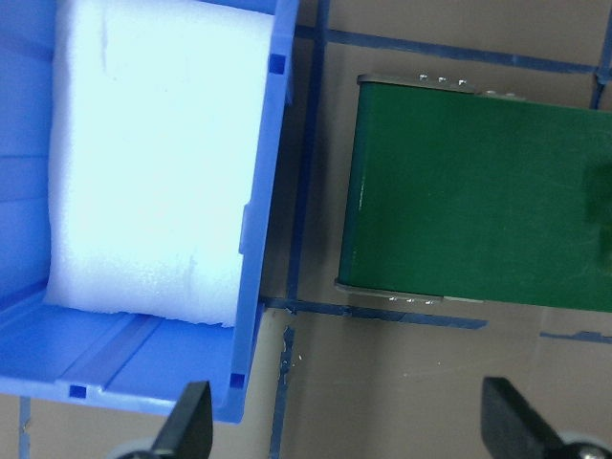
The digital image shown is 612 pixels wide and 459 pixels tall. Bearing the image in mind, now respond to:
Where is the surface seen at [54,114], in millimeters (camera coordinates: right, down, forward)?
(-198, -91, 345)

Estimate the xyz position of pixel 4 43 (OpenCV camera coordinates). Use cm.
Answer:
(-20.0, -12.4, 28.9)

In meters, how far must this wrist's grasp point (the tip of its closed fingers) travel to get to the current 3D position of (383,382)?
0.284

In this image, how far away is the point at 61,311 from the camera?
14.46 inches

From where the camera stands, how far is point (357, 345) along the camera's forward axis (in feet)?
1.366

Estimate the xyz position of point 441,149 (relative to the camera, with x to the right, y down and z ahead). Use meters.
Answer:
(0.095, -0.059, 0.318)

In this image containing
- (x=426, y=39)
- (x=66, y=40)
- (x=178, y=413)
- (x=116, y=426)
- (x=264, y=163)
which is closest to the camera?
(x=178, y=413)

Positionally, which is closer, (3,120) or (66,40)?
(3,120)

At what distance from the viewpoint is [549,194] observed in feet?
1.073

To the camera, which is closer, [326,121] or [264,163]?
[264,163]

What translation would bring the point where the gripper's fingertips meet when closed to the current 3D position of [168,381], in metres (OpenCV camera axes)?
(-0.105, 0.042, 0.134)

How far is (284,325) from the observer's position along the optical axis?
0.411 meters

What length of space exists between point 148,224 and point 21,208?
0.090m

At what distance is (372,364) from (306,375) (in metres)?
0.063

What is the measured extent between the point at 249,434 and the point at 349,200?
256 millimetres

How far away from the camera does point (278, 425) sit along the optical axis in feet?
1.401

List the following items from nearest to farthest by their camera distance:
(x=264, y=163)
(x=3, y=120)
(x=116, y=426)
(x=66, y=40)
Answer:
(x=264, y=163) → (x=3, y=120) → (x=66, y=40) → (x=116, y=426)

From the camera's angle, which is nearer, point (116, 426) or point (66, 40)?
point (66, 40)

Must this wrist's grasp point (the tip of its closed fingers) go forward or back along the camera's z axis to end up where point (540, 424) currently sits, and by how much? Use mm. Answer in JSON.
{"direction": "back", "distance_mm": 46}

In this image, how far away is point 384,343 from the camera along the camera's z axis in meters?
0.417

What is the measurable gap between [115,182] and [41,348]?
13.3 cm

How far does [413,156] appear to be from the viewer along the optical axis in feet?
1.043

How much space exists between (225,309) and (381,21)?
0.275 m

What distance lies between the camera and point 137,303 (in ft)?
1.215

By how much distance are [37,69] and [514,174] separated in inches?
14.15

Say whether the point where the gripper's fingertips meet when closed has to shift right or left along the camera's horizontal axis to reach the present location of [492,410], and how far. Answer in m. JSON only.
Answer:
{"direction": "right", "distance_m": 0.044}

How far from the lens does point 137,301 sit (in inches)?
14.57
